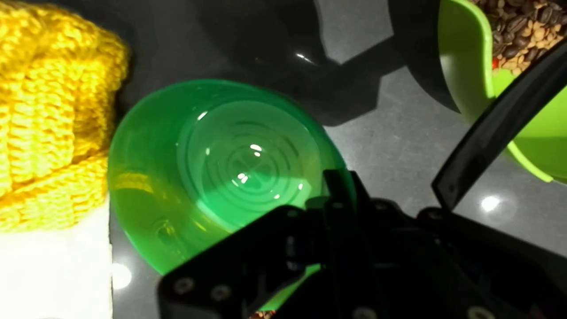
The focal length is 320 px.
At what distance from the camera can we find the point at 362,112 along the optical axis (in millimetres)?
233

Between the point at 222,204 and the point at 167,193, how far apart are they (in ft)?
0.111

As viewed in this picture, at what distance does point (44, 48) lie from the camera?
164 millimetres

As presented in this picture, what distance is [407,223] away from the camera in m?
0.116

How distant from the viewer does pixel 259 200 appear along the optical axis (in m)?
0.206

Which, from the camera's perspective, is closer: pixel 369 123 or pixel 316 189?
pixel 316 189

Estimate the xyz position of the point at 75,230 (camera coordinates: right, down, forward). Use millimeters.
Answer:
(-157, 52, 244)

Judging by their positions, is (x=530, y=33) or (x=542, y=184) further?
(x=542, y=184)

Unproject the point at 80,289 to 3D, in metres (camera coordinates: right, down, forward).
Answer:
(-0.169, 0.107, 0.268)

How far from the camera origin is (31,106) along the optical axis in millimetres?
173

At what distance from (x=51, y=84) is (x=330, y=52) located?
164mm

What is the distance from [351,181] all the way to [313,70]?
0.102 metres

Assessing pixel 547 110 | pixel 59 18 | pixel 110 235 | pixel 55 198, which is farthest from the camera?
pixel 110 235

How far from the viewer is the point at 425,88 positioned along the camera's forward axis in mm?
230

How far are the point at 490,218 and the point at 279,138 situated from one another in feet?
0.687

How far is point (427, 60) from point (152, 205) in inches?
7.98

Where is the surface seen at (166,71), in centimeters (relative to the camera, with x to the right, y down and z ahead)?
(-7.7, -5.8, 21.0)

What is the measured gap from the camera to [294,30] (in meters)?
0.208

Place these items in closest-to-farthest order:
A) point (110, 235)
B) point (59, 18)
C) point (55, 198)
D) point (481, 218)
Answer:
point (59, 18), point (55, 198), point (110, 235), point (481, 218)

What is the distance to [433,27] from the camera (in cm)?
21.5

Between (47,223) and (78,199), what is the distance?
27 millimetres

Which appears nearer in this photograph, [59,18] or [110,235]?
[59,18]

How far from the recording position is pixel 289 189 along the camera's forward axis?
7.86 inches
